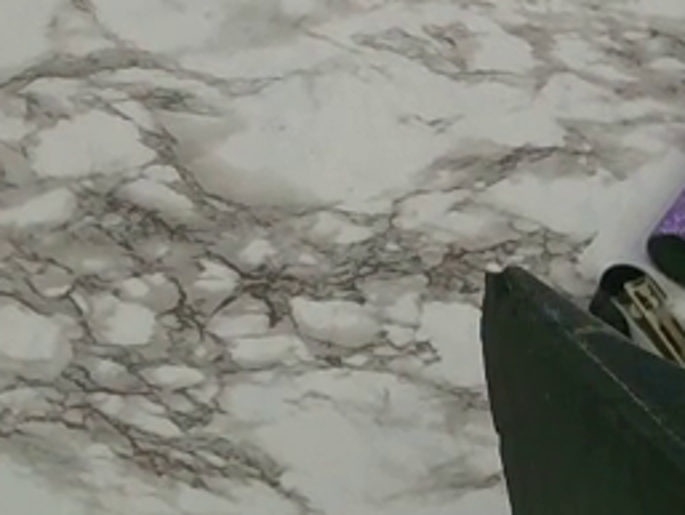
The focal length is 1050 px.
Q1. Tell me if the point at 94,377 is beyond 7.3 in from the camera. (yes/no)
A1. Yes

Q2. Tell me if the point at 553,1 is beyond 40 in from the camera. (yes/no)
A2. No

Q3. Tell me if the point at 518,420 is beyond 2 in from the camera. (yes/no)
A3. Yes

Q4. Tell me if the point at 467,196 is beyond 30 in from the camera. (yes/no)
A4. No

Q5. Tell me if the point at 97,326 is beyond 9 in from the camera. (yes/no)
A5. Yes

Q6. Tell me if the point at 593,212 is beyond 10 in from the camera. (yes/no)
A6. Yes

